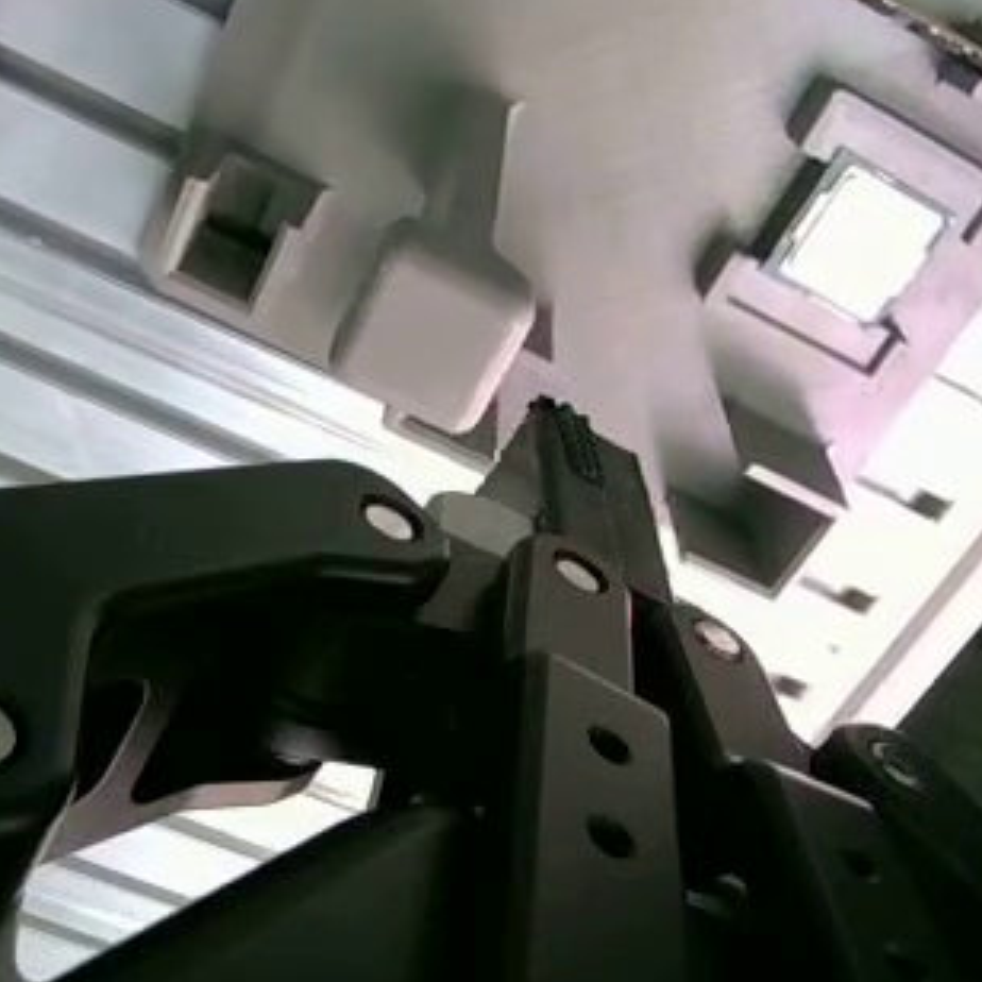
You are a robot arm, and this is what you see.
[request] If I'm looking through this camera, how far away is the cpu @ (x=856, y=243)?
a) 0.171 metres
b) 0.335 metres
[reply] b)
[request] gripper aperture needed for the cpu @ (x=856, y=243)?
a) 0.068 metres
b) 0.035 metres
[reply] b)
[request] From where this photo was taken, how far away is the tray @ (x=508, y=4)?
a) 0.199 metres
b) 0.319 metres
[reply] b)
